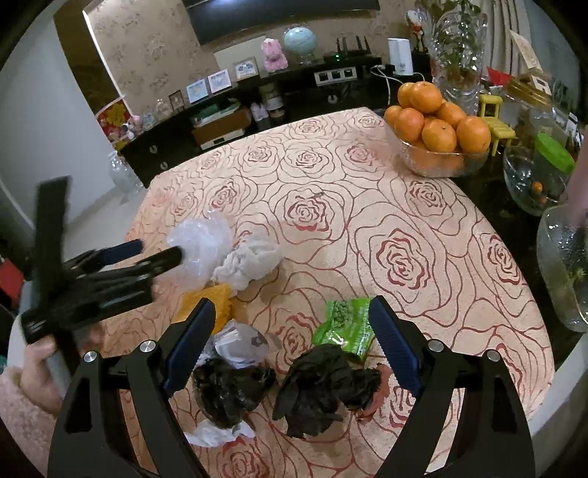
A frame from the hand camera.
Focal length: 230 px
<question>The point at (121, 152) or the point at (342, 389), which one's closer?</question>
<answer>the point at (342, 389)</answer>
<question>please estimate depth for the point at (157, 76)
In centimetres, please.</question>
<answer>110.0 centimeters</answer>
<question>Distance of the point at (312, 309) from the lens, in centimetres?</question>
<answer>22.5 centimeters</answer>
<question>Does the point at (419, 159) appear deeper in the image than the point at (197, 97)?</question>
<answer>no</answer>
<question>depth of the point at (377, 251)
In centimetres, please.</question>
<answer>24.5 centimeters</answer>
